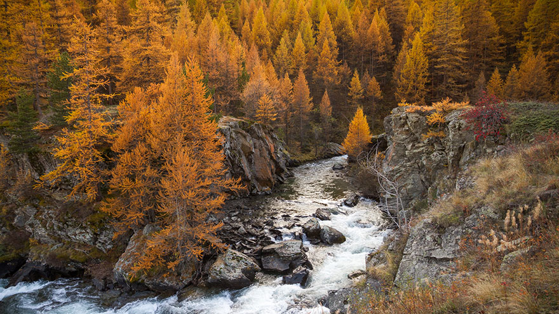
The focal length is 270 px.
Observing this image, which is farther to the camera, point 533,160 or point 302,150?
point 302,150

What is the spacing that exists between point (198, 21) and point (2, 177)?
58111 mm

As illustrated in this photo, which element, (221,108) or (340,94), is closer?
(221,108)

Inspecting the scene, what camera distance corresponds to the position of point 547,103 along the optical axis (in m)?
13.2

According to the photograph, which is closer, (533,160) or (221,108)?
(533,160)

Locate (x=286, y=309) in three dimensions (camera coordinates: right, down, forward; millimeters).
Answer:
(317, 7266, 12805)

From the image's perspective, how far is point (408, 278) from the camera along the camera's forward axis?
8.84 m

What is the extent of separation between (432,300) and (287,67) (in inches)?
2198

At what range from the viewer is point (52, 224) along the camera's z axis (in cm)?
1956

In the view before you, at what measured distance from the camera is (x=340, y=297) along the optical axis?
40.2 ft

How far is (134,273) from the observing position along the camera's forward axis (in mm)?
15484

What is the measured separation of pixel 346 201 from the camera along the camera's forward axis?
2625 cm

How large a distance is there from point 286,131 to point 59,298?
38.7m

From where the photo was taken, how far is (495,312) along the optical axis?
181 inches

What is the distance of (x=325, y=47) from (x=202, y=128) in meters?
44.4

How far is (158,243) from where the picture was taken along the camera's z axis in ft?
49.9

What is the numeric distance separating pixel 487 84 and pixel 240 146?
35.3 metres

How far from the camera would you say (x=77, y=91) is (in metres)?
18.1

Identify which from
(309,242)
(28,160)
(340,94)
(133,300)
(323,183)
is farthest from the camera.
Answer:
(340,94)

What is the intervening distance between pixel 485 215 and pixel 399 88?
41.5 meters

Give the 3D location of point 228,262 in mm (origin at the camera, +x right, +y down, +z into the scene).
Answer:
(-2978, 6140, 15711)

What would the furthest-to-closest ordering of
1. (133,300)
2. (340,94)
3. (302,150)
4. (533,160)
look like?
1. (340,94)
2. (302,150)
3. (133,300)
4. (533,160)

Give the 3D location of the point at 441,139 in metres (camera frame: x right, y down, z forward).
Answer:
(10.34, -1.09, 17.19)
